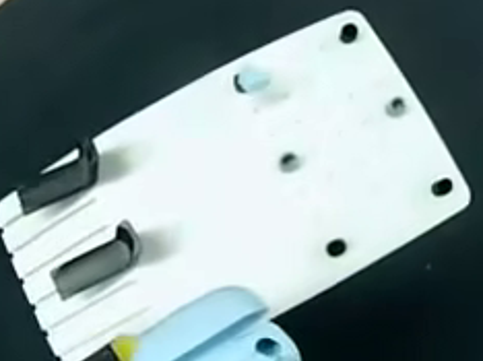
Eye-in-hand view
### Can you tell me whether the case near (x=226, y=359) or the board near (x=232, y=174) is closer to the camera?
The case

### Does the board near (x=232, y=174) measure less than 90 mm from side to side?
Nope

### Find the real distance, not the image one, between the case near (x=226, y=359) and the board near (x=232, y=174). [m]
0.157 m

